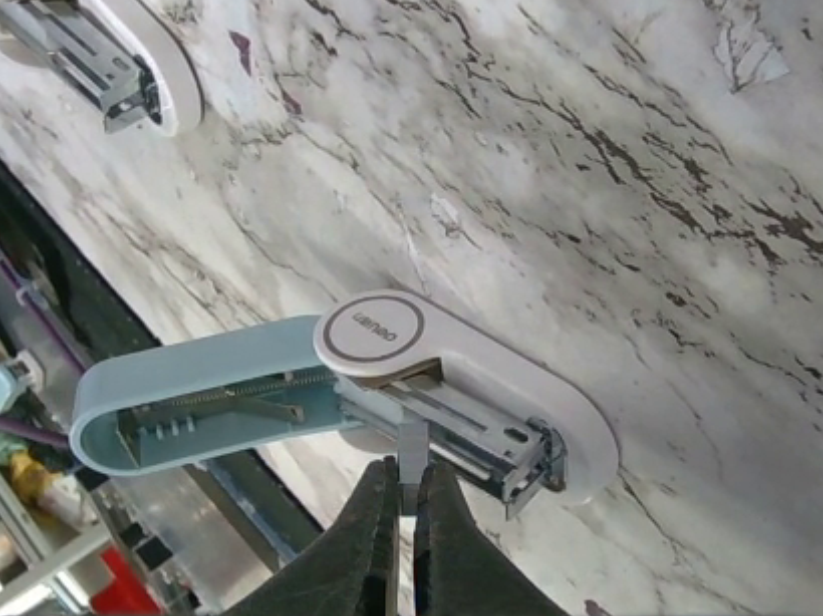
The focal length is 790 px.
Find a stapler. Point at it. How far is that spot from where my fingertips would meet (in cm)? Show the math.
Where the fingertips would meet: at (421, 478), depth: about 14.9 cm
Stapler: at (390, 364), depth: about 15.7 cm
Forward = object depth - fingertip depth = 15.7 - 14.9 = 0.8 cm
Right of the fingertips: about -0.6 cm
Down from the fingertips: about -2.2 cm
Total distance = sqrt(forward^2 + right^2 + down^2) = sqrt(0.8^2 + (-0.6)^2 + (-2.2)^2) = 2.4 cm
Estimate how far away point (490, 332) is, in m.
0.16
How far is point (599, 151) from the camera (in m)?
0.11
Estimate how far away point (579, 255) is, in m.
0.13
